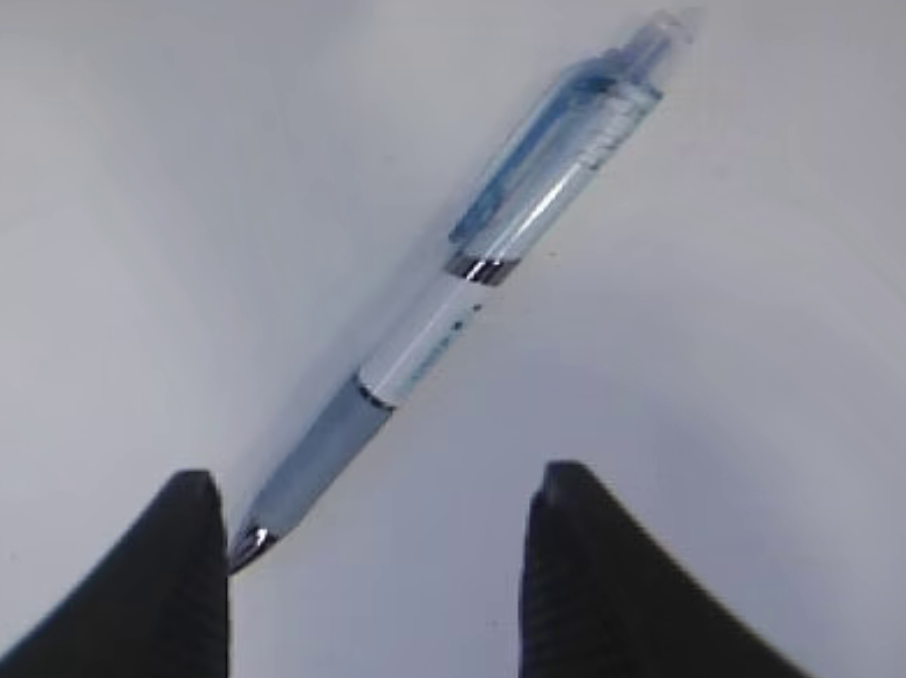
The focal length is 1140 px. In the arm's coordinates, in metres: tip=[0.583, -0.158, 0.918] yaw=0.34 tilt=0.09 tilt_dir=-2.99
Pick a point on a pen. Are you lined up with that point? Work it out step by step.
Pen: pixel (609, 94)
Going straight down, the gripper lands at: (408, 147)
Error right in the image: about 0.039 m
Error up in the image: about 0.013 m
Image right, in the arm's axes = (cos(yaw), sin(yaw)) = (cos(0.34), sin(0.34)) = (0.943, 0.333)
Image up, in the arm's axes = (-sin(yaw), cos(yaw)) = (-0.333, 0.943)
Move = error right * image right + error up * image up = 0.039 * (0.943, 0.333) + 0.013 * (-0.333, 0.943) = (0.032, 0.025) m
Target = tip + move = (0.583, -0.158) + (0.032, 0.025) = (0.615, -0.133) m
Distance to move = sqrt(0.032^2 + 0.025^2) = 0.041 m
Lined up (within 0.02 m)? 0.041 >= 0.02, so no
